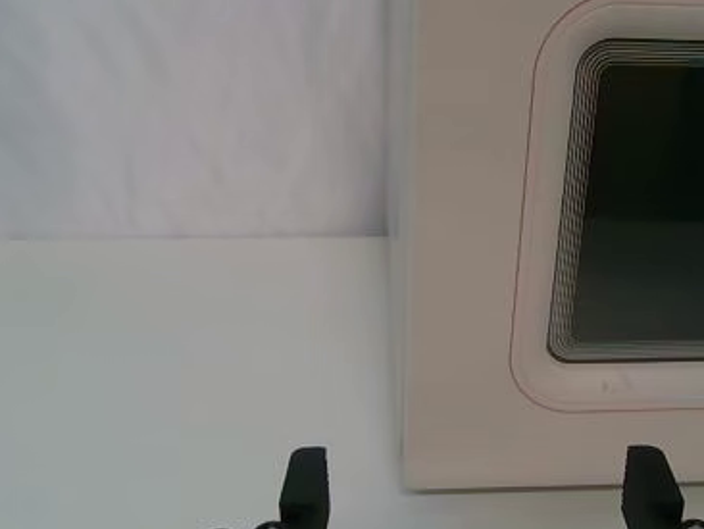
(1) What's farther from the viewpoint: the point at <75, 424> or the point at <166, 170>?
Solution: the point at <166, 170>
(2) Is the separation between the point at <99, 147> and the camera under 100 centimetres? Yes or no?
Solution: yes
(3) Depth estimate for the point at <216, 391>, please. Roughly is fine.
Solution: 43 centimetres
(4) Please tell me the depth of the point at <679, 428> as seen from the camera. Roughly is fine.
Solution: 30 centimetres
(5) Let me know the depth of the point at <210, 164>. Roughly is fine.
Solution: 56 centimetres
